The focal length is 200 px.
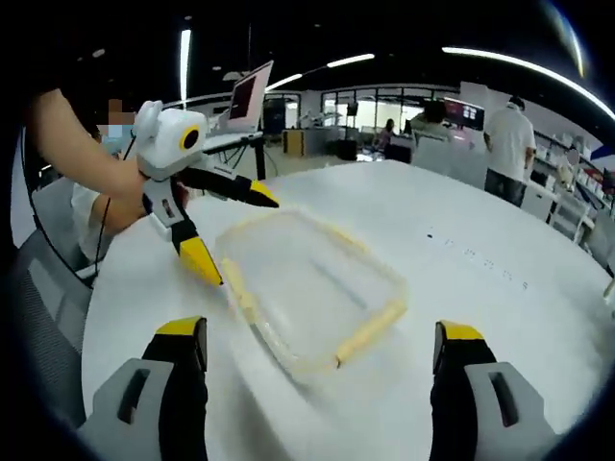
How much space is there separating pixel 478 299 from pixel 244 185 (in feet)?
1.113

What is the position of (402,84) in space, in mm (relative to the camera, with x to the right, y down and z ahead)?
(2226, -3798, 3845)

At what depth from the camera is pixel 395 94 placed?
13.332 feet

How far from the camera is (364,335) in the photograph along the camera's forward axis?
0.104 metres

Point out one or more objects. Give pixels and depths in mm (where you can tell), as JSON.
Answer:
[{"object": "container", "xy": [307, 288], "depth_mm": 232}, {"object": "latch", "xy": [239, 288], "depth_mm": 135}, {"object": "grey chair", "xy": [38, 288]}, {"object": "laptop", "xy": [250, 96], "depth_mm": 554}]

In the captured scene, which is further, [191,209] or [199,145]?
[191,209]

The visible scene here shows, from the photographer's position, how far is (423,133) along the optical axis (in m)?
1.661

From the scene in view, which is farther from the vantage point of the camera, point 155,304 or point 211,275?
point 155,304

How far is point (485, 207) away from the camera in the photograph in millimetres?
463

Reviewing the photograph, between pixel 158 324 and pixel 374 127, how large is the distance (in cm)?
539.3

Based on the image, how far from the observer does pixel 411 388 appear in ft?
0.397

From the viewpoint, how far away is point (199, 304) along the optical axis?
0.201m

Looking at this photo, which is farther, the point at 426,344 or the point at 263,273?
the point at 263,273

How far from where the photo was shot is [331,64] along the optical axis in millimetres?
3632

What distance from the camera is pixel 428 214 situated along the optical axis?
40.7 centimetres

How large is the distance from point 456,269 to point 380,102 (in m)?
5.482

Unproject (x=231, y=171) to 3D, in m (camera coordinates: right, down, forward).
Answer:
(-0.109, -0.080, 0.241)

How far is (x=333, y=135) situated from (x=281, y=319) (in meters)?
5.026
